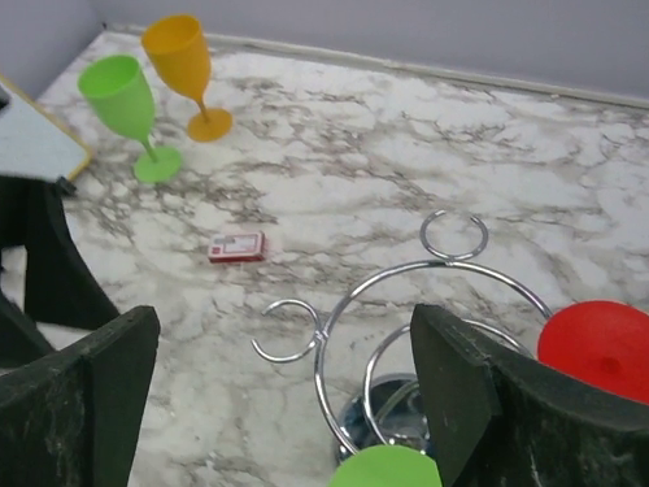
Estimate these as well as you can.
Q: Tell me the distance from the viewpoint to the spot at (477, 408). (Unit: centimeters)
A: Close to 9.8 cm.
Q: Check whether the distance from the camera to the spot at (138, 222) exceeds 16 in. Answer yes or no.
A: yes
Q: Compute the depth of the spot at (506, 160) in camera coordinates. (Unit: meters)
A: 0.696 m, roughly.
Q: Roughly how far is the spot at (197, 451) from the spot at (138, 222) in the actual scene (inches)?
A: Looks like 13.2 in.
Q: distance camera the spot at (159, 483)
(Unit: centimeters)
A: 51.3 cm.
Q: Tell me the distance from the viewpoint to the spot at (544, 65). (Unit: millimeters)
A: I'd estimate 759 mm.
